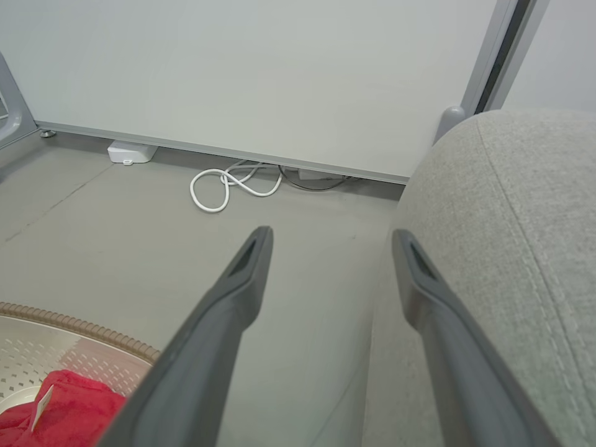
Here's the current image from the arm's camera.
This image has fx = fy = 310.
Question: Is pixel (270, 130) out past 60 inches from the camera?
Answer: nope

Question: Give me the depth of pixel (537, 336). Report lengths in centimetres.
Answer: Its depth is about 10.0 centimetres.

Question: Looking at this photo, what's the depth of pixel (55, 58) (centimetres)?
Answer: It's 64.3 centimetres away.

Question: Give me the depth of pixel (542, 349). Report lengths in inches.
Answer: Maybe 3.8 inches.

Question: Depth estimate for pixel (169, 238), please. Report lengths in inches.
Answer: Maybe 23.3 inches.

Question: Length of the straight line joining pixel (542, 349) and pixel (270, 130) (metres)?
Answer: roughly 0.605 metres

